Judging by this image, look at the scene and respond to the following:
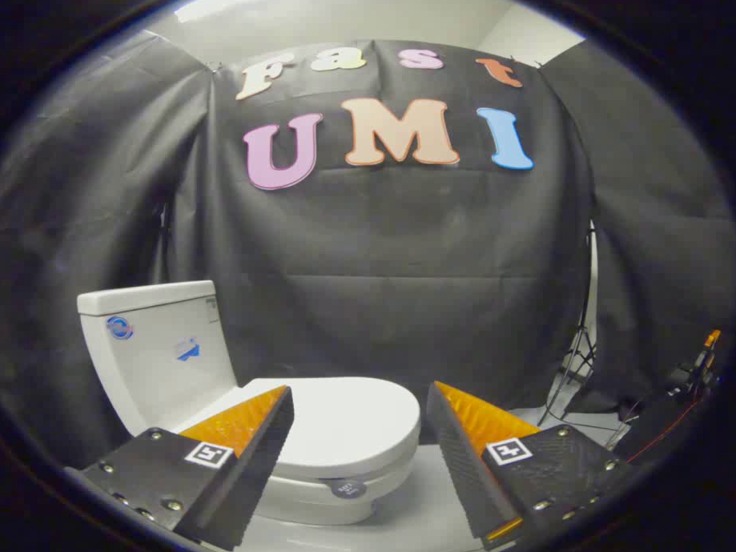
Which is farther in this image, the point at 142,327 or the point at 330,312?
the point at 330,312

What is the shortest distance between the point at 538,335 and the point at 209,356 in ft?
3.24

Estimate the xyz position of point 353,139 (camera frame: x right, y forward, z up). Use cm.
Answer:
(-4.6, 76.6, 52.6)

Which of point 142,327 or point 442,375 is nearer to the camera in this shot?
point 142,327

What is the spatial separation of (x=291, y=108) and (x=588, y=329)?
64.98 inches

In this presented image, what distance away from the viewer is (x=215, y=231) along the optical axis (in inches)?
33.20

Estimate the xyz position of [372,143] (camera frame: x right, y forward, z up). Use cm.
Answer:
(1.5, 75.9, 49.6)

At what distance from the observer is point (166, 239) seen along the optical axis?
0.73m

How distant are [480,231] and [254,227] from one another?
0.74 m

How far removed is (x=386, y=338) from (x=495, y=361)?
37.7 cm

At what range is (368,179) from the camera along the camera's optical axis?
0.78 meters

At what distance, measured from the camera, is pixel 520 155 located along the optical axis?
0.71 m

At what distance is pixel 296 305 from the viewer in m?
0.82

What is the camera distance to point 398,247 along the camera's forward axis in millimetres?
772

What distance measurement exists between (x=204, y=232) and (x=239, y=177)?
0.881ft

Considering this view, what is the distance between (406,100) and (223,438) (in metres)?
1.06

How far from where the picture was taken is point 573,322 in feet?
2.42

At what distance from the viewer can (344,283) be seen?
792mm

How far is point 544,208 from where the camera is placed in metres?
0.71

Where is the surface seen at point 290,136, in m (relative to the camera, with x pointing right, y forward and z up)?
(-0.278, 0.804, 0.589)
